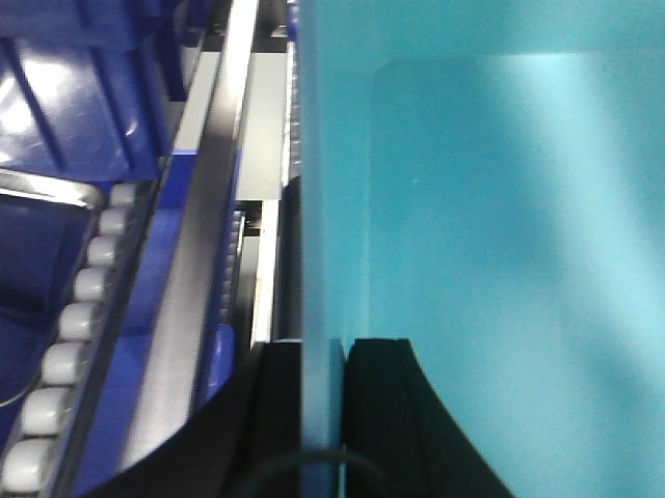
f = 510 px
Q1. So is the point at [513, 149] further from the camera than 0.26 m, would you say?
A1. no

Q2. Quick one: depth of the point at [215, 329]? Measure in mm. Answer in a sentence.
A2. Measured from the camera, the point at [215, 329] is 391 mm away.

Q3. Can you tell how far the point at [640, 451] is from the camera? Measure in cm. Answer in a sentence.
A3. The depth of the point at [640, 451] is 17.6 cm.

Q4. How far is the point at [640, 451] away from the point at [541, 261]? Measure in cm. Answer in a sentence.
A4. Measured in 3D, the distance from the point at [640, 451] to the point at [541, 261] is 7.1 cm.

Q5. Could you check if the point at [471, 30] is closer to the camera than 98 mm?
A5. no

